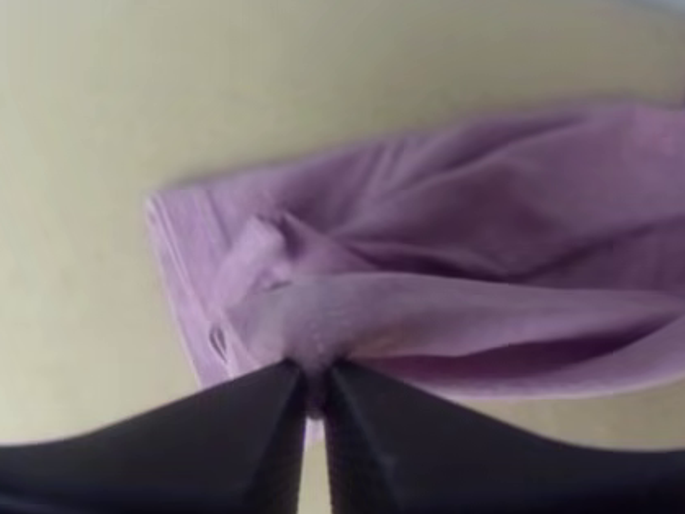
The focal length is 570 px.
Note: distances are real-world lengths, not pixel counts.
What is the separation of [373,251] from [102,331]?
0.408ft

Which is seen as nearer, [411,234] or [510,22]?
[411,234]

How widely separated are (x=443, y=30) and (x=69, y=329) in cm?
31.7

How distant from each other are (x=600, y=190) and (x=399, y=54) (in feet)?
0.52

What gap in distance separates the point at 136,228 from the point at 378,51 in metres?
0.20

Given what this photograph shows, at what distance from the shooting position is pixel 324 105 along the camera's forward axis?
0.31 m

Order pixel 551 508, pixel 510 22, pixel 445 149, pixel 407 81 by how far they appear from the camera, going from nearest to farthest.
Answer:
pixel 551 508 → pixel 445 149 → pixel 407 81 → pixel 510 22

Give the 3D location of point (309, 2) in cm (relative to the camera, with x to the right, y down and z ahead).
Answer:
(-2.1, -16.9, 35.0)

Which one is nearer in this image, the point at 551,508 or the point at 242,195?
the point at 551,508

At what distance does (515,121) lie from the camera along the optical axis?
330 millimetres

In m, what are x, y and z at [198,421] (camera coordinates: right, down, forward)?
(-0.016, 0.019, 0.062)

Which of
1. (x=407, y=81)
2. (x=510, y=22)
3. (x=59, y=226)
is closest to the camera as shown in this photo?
(x=59, y=226)

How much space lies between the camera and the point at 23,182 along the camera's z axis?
236 mm

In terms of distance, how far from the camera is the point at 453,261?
266 mm

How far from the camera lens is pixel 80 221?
0.24 meters

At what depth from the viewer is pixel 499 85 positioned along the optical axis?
37.2 centimetres

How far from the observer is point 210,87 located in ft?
0.96

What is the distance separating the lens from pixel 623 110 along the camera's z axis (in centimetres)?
37.4

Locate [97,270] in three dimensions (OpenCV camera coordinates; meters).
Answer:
(-0.108, 0.007, 0.232)

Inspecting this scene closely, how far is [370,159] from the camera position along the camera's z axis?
0.28 metres

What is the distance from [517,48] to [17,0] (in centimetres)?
35.8

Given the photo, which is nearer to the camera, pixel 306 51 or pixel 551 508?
pixel 551 508
